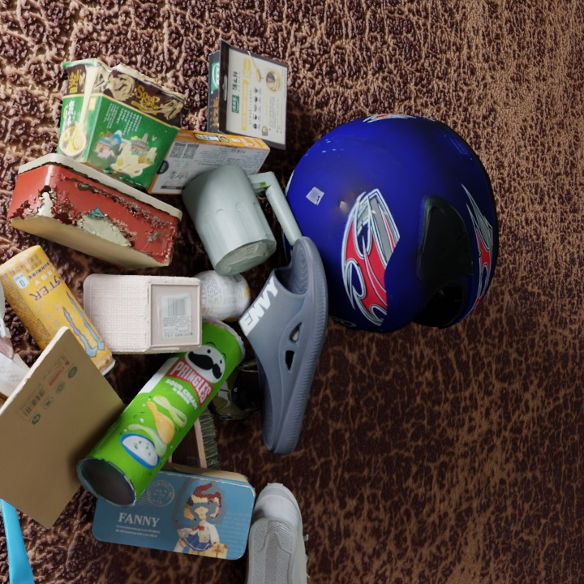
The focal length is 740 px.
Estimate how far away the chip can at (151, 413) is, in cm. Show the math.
Opposite edges: (235, 331), (94, 495)
True size across the line of sight ≈ 23.3 cm
Apparent size = sqrt((235 - 94)^2 + (495 - 331)^2) = 216 px
Depth = focal length * true size / apparent size = 740 * 23.3 / 216 = 79.8 cm
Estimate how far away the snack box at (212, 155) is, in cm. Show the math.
Opposite edges: (147, 191), (270, 149)
True size across the line of sight ≈ 15.4 cm
Apparent size = sqrt((270 - 147)^2 + (191 - 149)^2) = 130 px
Depth = focal length * true size / apparent size = 740 * 15.4 / 130 = 87.7 cm
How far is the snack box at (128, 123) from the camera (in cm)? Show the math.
Opposite edges: (63, 67), (182, 121)
True size across the line of sight ≈ 13.9 cm
Apparent size = sqrt((182 - 63)^2 + (121 - 67)^2) = 131 px
Depth = focal length * true size / apparent size = 740 * 13.9 / 131 = 78.5 cm
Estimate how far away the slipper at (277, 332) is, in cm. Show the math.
Opposite edges: (316, 246), (265, 445)
True size across the line of sight ≈ 23.9 cm
Apparent size = sqrt((316 - 265)^2 + (445 - 246)^2) = 205 px
Depth = focal length * true size / apparent size = 740 * 23.9 / 205 = 86.3 cm
